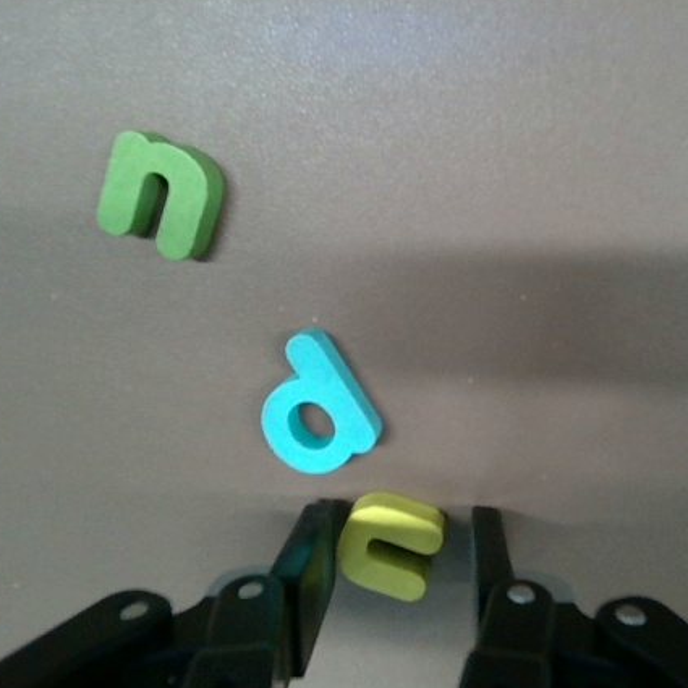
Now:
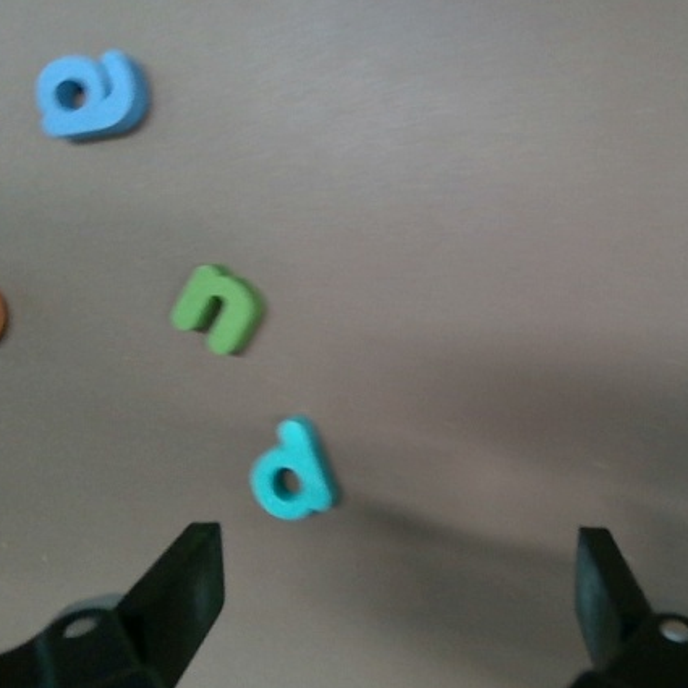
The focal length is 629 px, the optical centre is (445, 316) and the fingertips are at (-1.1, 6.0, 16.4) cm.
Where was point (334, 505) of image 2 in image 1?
[379, 442]
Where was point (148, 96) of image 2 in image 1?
out of view
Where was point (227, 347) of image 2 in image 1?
[186, 248]
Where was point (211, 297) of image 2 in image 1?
[146, 175]
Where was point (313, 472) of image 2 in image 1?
[345, 401]
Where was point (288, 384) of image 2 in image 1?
[284, 290]
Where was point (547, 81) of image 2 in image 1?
out of view
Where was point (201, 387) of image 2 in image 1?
[164, 315]
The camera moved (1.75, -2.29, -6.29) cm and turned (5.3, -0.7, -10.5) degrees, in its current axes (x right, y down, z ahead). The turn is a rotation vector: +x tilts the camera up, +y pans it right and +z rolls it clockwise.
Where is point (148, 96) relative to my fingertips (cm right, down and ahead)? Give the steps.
Match in image 1: out of view, so can't triangulate
Depth ≈ 20.7 cm
Right of the camera = (x - centre x) * depth / focal length = (148 - 445) * 20.7 / 629 = -9.8 cm
Down from the camera = (y - centre y) * depth / focal length = (96 - 316) * 20.7 / 629 = -7.2 cm
Offset = (right, down, depth) - fingertips = (-9.8, -7.2, 20.7) - (-1.1, 6.0, 16.4) = (-8.7, -13.2, 4.3) cm
Between the fingers? no
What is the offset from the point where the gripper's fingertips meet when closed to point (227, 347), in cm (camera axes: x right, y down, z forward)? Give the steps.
Match in image 1: (186, 248)
Lens distortion: small
Without the rotation = (186, 248) rotated by (-5.3, 0.7, 10.5) degrees = (208, 262)
Disparity in y = 262 - 347 = -85 px
Pixels from centre = 262 - 316 = -54 px
Depth = (focal length * move down - pixels from centre * move ahead) / disparity = (629 * (-2.29) - (-54) * (-6.29)) / (-85) = (-1440.41 - 339.66) / (-85) = -1780.07 / (-85) = 20.9 cm
Right of the camera = (x - centre x) * depth / focal length = (227 - 445) * 20.9 / 629 = -7.2 cm
Down from the camera = (y - centre y) * depth / focal length = (347 - 316) * 20.9 / 629 = 1.0 cm
Offset = (right, down, depth) - fingertips = (-7.2, 1.0, 20.9) - (-1.1, 6.0, 16.4) = (-6.1, -5.0, 4.5) cm
Between the fingers? no
